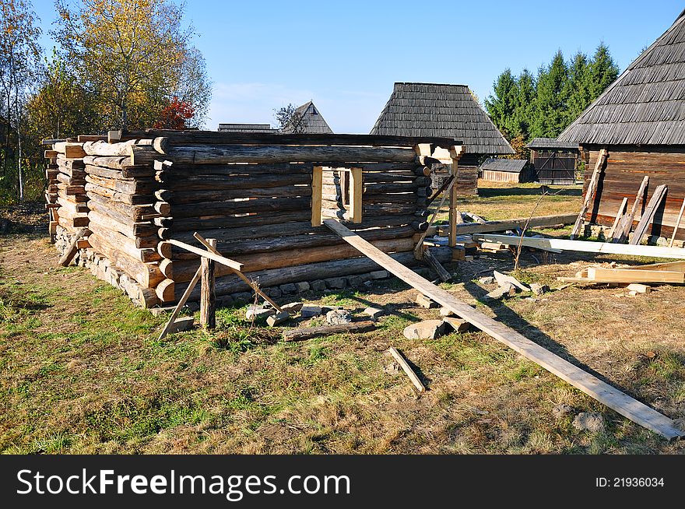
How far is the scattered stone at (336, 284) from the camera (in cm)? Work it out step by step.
Edge pixels: (325, 284), (346, 282)
Physical size ≈ 34.1 cm
Size in pixels = √((346 − 325)² + (284 − 282)²) = 21 px
Focal length ≈ 570 px
Distance from the camera = focal length × physical size ÷ size in pixels = 570 × 34.1 ÷ 21 = 925.6 cm
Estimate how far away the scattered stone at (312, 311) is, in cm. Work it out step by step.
Edge pixels: (300, 311), (321, 311)
Physical size ≈ 28.8 cm
Size in pixels = 321 − 300 = 21 px
Distance from the camera = focal length × physical size ÷ size in pixels = 570 × 28.8 ÷ 21 = 781.7 cm
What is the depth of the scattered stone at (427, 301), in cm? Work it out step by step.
Edge pixels: (416, 295), (438, 307)
Physical size ≈ 35.7 cm
Size in pixels = √((438 − 416)² + (307 − 295)²) = 25 px
Distance from the camera = focal length × physical size ÷ size in pixels = 570 × 35.7 ÷ 25 = 814.0 cm
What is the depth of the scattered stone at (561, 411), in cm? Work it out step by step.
Edge pixels: (552, 410), (573, 410)
Physical size ≈ 18.2 cm
Size in pixels = 573 − 552 = 21 px
Distance from the camera = focal length × physical size ÷ size in pixels = 570 × 18.2 ÷ 21 = 494.0 cm
